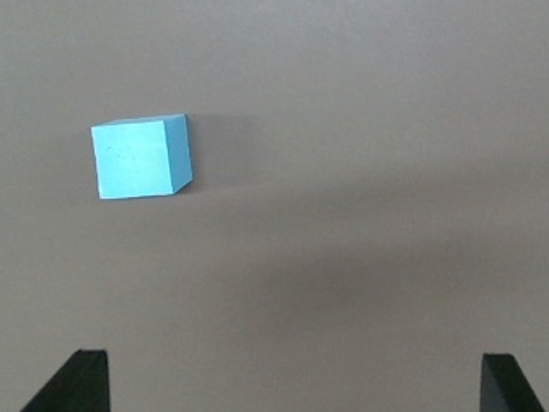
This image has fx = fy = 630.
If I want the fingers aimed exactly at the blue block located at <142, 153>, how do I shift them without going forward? 14.6 centimetres to the left / 1.1 centimetres up
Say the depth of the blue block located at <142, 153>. Around 50.5 centimetres
